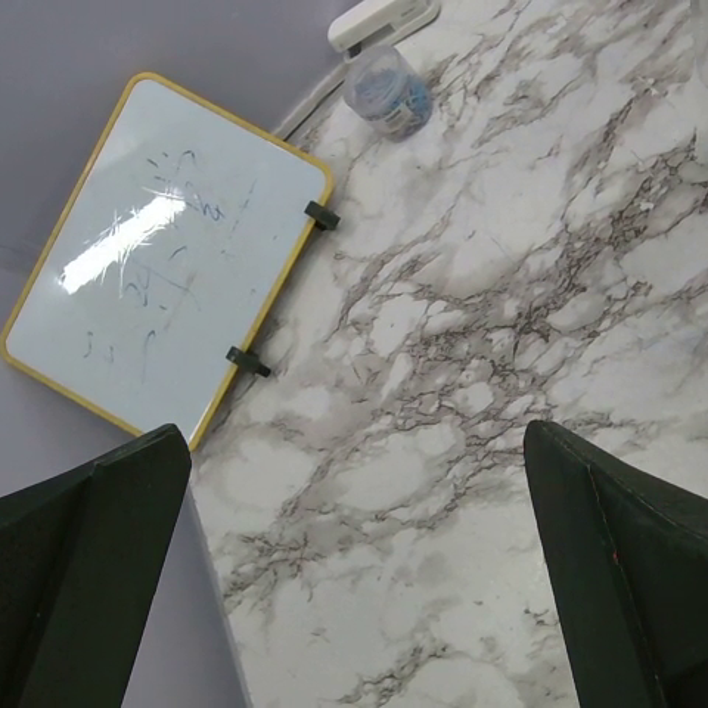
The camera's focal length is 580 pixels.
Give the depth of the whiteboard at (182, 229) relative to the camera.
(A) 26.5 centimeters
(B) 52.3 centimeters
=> B
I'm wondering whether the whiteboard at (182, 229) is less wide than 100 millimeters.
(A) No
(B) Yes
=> A
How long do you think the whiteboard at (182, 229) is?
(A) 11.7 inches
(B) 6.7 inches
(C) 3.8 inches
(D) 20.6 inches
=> A
